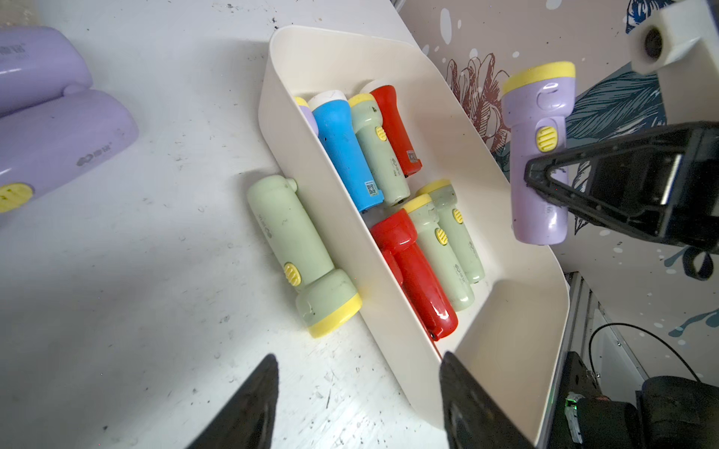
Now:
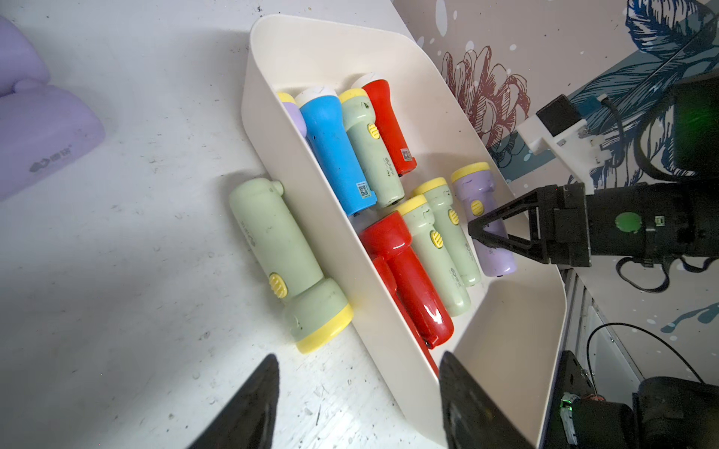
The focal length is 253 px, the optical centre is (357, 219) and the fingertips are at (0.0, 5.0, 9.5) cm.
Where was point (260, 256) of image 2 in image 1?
[275, 247]
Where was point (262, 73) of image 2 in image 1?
[280, 79]
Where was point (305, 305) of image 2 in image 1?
[317, 293]
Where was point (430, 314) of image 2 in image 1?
[435, 308]
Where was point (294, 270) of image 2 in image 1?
[307, 260]
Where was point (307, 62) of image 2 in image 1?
[319, 69]
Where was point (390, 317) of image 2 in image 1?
[397, 306]
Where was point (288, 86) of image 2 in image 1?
[302, 91]
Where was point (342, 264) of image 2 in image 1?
[352, 256]
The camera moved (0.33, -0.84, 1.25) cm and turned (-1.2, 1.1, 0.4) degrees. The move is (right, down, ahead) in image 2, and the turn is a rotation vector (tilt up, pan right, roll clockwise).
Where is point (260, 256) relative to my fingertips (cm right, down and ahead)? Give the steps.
In image 1: (275, 247)
Lens distortion: small, but non-square pixels can throw off triangulation
Depth by eye ≈ 17.6 cm
Right of the camera ≈ -6.8 cm
Down from the camera ≈ 2.4 cm
From the fingertips = (right, down, depth) - fingertips = (-6.8, 2.4, 17.6) - (0.0, 5.0, 9.5) = (-6.8, -2.6, 8.1) cm
Between the fingers? no
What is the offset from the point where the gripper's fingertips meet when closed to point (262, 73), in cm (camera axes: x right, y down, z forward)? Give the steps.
In image 1: (280, 79)
Lens distortion: small
With the camera's turn undone = (280, 79) rotated by (1.2, -1.1, -0.4) degrees = (273, 72)
Disparity in x = 273 - 262 = 11 px
Pixels from centre = 273 - 357 = -84 px
Depth = (focal length × move right - pixels from centre × move ahead) / disparity = (253 × 0.33 - (-84) × 1.25) / 11 = (83.49 - (-105)) / 11 = 188.49 / 11 = 17.1 cm
Right of the camera ≈ -6.5 cm
Down from the camera ≈ -9.3 cm
From the fingertips = (right, down, depth) - fingertips = (-6.5, -9.3, 17.1) - (0.0, 5.0, 9.5) = (-6.5, -14.3, 7.6) cm
Between the fingers? no
